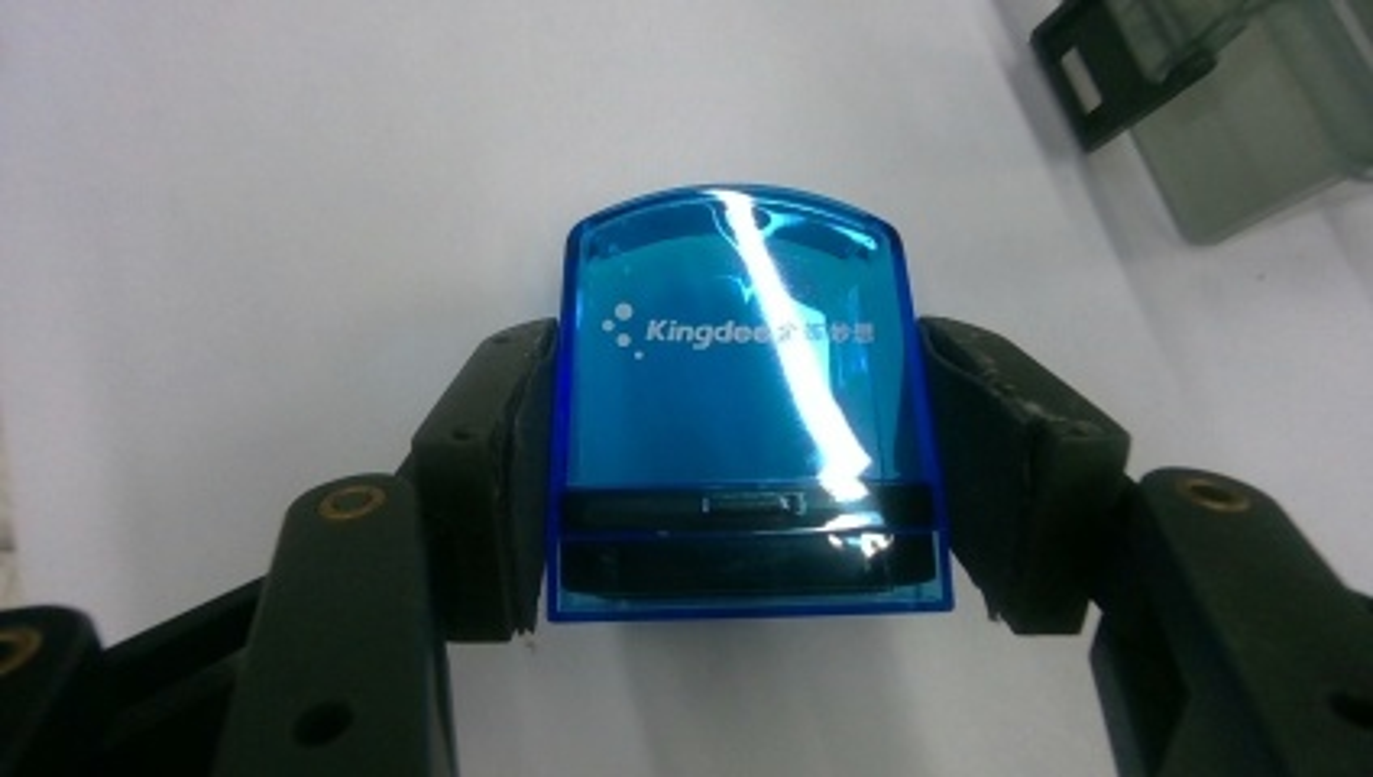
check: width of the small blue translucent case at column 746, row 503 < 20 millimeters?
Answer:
No
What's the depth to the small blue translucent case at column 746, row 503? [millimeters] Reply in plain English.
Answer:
The small blue translucent case at column 746, row 503 has a depth from the camera of 85 millimeters.
